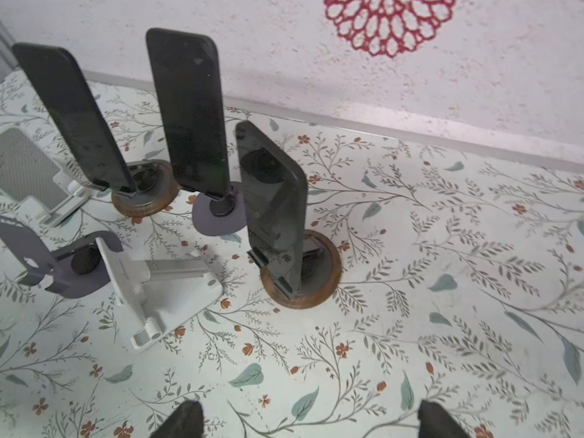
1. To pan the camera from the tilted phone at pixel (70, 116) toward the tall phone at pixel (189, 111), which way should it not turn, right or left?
left
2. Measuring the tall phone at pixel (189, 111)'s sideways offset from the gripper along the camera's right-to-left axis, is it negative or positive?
positive
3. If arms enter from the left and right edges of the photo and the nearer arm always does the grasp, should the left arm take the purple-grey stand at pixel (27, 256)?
yes
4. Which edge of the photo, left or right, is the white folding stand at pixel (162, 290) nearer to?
left
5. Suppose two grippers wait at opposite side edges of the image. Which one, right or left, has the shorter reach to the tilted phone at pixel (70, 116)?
left
